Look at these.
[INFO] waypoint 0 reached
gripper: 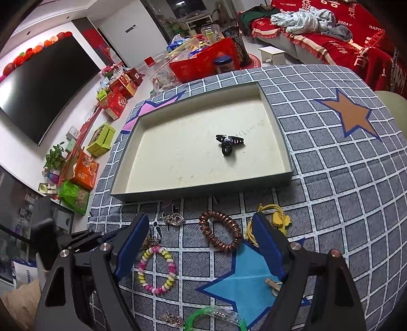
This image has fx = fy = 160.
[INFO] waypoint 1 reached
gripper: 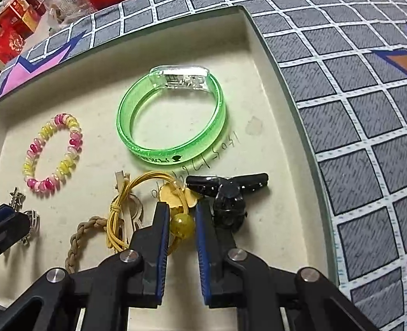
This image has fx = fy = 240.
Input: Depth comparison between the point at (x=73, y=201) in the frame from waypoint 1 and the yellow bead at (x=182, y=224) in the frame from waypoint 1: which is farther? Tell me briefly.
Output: The point at (x=73, y=201) in the frame from waypoint 1 is further away.
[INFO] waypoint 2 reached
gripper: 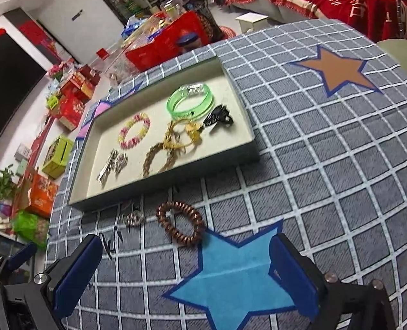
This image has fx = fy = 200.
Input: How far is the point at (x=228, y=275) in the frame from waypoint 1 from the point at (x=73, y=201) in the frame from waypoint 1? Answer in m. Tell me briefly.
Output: I get 0.129 m.
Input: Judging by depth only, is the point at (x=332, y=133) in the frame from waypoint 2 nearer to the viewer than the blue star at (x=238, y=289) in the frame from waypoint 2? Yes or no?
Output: no
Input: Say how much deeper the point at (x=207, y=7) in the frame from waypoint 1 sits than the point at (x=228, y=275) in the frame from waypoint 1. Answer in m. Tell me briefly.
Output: Roughly 0.145 m.
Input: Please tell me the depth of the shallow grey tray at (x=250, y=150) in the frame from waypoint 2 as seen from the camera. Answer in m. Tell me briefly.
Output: It's 0.199 m away.
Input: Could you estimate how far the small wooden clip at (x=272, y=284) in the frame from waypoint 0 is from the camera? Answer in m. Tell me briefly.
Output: Depth: 0.127 m.
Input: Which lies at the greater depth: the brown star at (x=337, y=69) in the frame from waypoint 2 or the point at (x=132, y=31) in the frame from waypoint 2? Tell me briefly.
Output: It's the point at (x=132, y=31) in the frame from waypoint 2.
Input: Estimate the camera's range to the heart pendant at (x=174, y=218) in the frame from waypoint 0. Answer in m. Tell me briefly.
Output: 0.215 m.
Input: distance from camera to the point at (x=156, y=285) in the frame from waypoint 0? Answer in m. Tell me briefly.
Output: 0.174 m.
